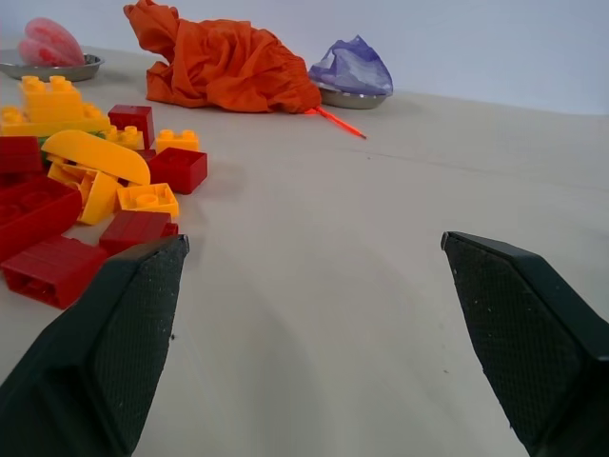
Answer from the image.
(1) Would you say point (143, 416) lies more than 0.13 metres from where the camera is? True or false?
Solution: false
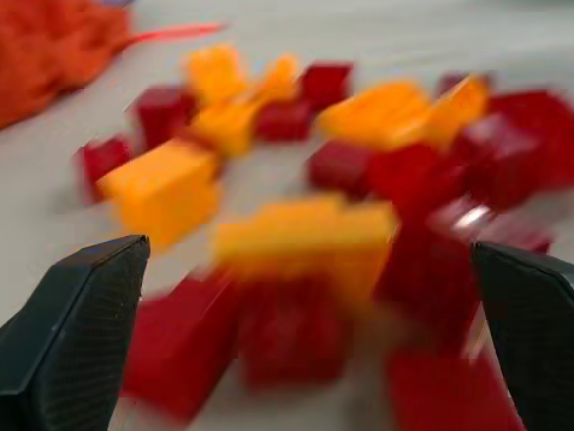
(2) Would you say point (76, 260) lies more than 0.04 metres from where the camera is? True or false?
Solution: true
